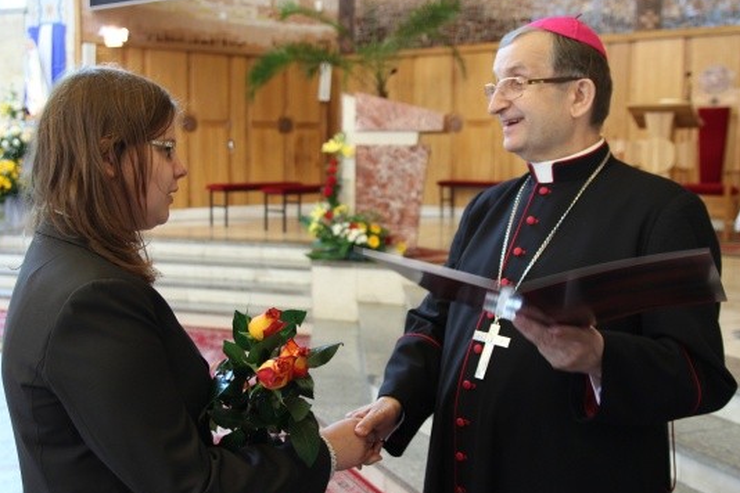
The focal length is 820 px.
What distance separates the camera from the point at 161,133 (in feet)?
4.58

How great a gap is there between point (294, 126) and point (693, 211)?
436 inches

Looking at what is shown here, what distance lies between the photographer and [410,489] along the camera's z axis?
3.64 meters

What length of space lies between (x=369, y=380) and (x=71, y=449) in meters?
3.63

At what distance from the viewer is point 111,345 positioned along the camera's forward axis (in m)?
1.22

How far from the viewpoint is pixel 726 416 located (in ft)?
12.4

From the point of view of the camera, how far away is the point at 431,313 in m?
2.09

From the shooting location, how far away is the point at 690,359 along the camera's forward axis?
157 centimetres

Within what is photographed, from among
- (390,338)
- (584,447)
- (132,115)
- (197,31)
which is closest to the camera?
(132,115)

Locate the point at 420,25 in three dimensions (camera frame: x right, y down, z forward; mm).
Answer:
(623, -2726, 10045)

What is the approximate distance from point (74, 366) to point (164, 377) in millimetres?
137

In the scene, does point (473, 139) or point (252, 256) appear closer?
point (252, 256)

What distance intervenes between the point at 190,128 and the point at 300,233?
288 cm

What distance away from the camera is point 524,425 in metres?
1.73

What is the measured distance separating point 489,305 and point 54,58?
404 inches

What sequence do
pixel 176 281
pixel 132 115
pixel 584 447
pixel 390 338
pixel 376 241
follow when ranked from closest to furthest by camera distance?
pixel 132 115 < pixel 584 447 < pixel 390 338 < pixel 376 241 < pixel 176 281

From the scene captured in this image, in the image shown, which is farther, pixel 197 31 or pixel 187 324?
pixel 197 31

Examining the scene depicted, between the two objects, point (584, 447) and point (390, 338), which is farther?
point (390, 338)

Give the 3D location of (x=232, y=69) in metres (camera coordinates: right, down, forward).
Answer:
(-2.00, -2.57, 11.76)

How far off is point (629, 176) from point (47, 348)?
4.10ft

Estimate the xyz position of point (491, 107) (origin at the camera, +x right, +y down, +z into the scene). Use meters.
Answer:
(0.27, -0.32, 1.85)

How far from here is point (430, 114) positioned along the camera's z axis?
729 centimetres

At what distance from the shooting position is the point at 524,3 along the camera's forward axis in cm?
1139
